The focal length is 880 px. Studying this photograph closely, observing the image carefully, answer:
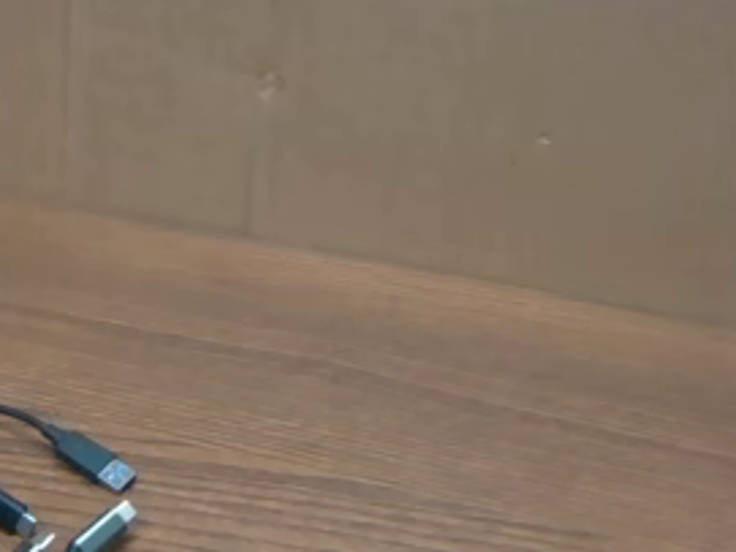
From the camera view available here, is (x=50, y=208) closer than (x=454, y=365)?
No

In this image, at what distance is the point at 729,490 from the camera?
17.54 inches

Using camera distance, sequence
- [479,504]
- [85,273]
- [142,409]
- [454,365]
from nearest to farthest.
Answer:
[479,504]
[142,409]
[454,365]
[85,273]

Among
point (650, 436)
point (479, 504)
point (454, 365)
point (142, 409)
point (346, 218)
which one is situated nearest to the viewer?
point (479, 504)

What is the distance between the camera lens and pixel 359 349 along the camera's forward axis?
1.717 ft

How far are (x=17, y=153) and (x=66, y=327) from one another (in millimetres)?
220

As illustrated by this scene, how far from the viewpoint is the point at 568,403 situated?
1.643ft

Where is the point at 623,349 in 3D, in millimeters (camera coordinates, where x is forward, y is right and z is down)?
(571, 162, 47)

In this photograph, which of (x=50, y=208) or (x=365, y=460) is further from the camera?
(x=50, y=208)

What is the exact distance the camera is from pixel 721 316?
622mm

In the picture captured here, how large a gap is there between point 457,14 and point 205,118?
0.190m

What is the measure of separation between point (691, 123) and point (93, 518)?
1.429ft

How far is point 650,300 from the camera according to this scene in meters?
0.626

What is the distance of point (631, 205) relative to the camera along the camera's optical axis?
60.3cm

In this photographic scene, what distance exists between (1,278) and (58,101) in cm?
16.2

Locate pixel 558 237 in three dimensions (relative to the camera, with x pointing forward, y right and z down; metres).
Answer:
(0.619, 0.131, -0.026)

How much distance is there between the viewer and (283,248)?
64.3 centimetres

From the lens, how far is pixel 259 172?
0.634 meters

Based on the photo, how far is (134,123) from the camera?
63.4cm

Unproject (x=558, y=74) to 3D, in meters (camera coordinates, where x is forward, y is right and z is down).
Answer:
(0.579, 0.123, -0.130)

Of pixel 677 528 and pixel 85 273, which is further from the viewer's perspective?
pixel 85 273

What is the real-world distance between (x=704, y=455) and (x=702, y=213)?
0.191m

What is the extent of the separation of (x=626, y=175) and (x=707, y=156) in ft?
0.169
